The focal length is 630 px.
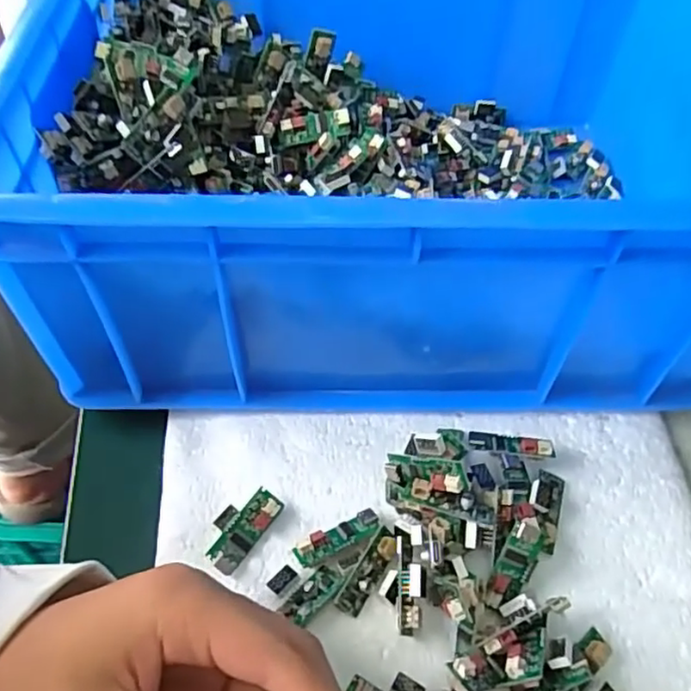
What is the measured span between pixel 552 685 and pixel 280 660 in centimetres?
11.2

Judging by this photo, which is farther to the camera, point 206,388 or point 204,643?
point 206,388

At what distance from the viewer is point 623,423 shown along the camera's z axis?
0.315m

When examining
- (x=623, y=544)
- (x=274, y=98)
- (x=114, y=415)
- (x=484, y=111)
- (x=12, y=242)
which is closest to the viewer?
(x=12, y=242)

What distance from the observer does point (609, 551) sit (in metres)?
0.277

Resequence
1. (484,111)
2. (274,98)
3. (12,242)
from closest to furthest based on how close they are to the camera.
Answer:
(12,242) < (274,98) < (484,111)

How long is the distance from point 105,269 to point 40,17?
5.31 inches

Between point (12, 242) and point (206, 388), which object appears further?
point (206, 388)

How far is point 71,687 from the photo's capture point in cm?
18.5

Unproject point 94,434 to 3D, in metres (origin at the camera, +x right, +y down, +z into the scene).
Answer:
(-0.125, 0.046, 0.311)

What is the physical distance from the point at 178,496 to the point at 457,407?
0.142 metres

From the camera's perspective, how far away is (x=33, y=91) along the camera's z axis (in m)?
0.274

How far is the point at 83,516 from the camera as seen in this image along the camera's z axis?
1.008 feet

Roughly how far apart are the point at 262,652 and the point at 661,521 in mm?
197

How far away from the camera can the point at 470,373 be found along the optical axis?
0.318 m

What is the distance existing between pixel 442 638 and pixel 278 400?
0.438ft

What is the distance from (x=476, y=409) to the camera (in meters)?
0.314

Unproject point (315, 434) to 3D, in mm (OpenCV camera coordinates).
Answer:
(-15, 45, 308)

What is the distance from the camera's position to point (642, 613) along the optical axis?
0.855 feet

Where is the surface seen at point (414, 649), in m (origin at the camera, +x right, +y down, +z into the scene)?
(0.029, 0.127, 0.250)

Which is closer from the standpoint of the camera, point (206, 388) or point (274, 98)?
point (206, 388)

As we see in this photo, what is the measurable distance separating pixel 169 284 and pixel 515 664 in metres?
0.199

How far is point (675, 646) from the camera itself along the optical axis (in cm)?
25.3
